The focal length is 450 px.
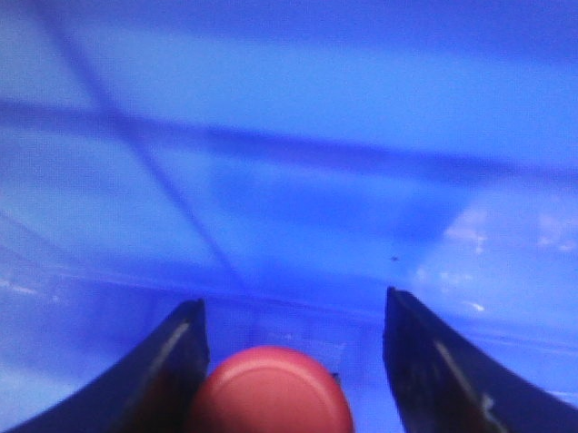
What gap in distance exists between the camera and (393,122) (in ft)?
0.199

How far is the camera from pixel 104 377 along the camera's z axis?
8.0 cm

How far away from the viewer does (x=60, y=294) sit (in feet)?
0.617

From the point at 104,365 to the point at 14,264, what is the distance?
0.059 metres

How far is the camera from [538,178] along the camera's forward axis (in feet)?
0.220

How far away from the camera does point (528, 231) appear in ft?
0.275

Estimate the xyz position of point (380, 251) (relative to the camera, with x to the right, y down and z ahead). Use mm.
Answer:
(22, 8, 106)

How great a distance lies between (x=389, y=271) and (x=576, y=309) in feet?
0.165

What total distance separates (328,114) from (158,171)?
4.0 centimetres

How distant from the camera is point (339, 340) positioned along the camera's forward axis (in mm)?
174

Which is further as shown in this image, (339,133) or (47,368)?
(47,368)

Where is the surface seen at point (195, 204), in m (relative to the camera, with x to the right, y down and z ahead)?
(-0.021, -0.003, 0.099)

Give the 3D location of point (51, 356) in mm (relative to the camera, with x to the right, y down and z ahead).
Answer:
(-94, 56, 180)

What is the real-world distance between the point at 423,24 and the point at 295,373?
3.07 inches

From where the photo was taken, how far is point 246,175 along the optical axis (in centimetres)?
8.2

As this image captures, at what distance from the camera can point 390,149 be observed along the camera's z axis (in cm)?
6.6

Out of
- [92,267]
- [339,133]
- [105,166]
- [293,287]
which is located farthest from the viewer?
[92,267]

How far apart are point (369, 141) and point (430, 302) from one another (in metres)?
0.087

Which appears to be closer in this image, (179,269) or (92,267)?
(179,269)

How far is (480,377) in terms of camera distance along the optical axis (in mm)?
76

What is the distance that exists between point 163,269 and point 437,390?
10.5cm

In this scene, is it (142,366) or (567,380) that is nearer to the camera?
(142,366)

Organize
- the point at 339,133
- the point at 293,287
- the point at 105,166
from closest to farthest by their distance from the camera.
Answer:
the point at 339,133 < the point at 105,166 < the point at 293,287
